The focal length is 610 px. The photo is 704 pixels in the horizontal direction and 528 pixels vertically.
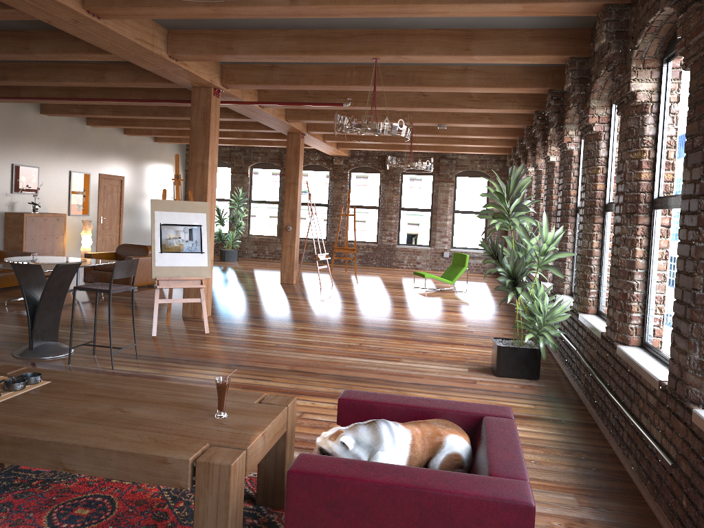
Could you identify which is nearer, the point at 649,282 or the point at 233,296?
the point at 649,282

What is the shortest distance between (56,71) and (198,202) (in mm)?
3039

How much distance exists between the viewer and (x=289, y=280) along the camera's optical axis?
12488 mm

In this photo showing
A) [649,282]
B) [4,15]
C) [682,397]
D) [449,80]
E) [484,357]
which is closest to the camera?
[682,397]

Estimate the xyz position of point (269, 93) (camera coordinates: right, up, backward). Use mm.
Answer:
(-1270, 2205, -9412)

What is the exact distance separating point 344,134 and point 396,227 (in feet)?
34.5

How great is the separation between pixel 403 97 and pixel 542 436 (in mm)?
5861

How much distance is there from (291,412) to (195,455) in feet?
2.57

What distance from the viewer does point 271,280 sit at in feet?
42.7

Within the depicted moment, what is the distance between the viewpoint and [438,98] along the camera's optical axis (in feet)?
29.3

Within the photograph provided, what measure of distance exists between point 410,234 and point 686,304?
13953mm

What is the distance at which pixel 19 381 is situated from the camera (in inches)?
122

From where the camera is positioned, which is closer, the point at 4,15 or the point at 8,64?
the point at 4,15

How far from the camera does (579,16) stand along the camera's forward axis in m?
5.47

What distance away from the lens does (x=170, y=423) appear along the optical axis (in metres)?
2.70

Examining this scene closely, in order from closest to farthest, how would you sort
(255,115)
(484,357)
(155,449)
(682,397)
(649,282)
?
(155,449)
(682,397)
(649,282)
(484,357)
(255,115)

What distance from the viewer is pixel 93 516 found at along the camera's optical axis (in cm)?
289

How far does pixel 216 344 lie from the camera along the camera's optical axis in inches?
265

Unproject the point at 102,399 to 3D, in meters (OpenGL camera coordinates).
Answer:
(-1.22, -0.80, -2.97)

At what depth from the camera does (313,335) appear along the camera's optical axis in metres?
7.49

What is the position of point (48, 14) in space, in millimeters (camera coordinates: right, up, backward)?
(-2598, 1893, -5214)

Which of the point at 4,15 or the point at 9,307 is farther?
the point at 9,307

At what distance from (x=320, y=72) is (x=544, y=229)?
143 inches
